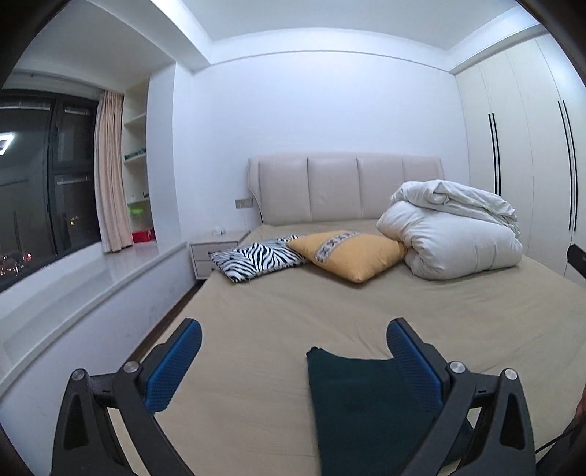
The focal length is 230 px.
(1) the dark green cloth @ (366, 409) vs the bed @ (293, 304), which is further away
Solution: The bed.
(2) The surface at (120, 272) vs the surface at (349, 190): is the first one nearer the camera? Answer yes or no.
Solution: Yes.
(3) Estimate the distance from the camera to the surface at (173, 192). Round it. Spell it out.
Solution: Fifty-eight inches.
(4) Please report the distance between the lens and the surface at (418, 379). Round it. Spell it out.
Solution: Three inches.
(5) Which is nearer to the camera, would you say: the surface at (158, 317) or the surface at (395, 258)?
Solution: The surface at (395, 258).
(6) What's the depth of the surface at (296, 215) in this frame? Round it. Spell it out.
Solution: Sixty-seven inches.
